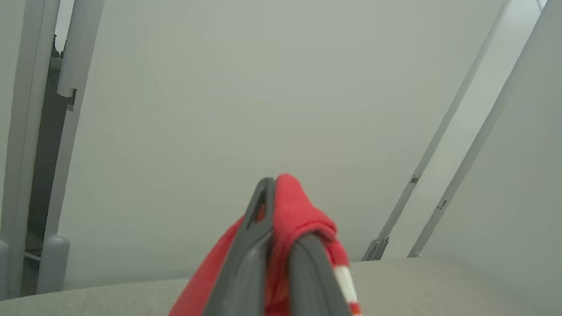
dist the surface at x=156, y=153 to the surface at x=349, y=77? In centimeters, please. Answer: 48.6
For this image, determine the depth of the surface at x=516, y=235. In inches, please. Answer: 29.4
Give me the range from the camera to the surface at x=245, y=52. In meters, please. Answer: 0.544
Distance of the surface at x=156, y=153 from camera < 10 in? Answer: no
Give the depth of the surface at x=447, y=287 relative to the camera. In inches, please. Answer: 22.8
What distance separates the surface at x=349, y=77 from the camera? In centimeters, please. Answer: 72.4
